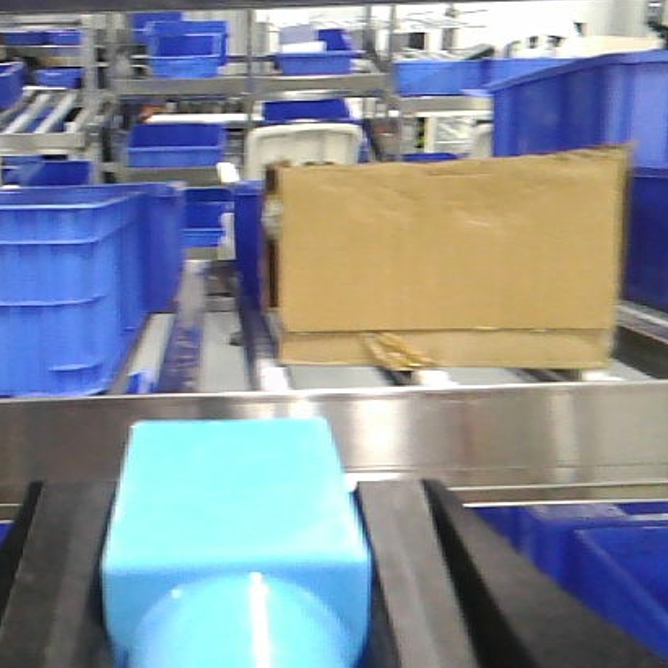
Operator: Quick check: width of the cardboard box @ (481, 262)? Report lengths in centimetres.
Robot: I'd put it at 18.6 centimetres.
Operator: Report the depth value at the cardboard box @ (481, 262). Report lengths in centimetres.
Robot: Somewhere near 72.4 centimetres.
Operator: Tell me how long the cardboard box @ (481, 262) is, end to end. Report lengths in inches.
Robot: Estimated 11.7 inches.
